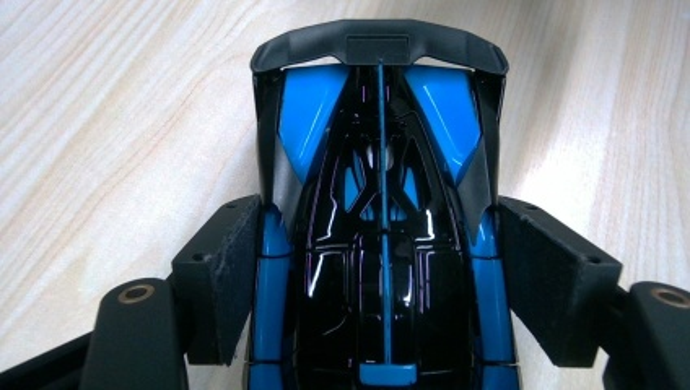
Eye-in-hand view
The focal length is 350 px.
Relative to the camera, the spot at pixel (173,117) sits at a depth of 13.6 centimeters.
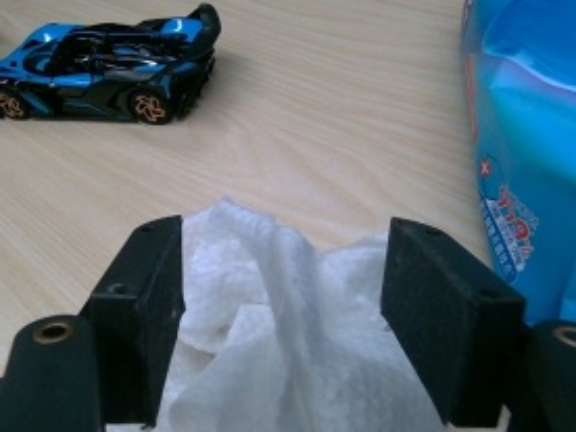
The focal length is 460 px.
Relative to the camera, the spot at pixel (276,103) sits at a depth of 24.3 centimeters.
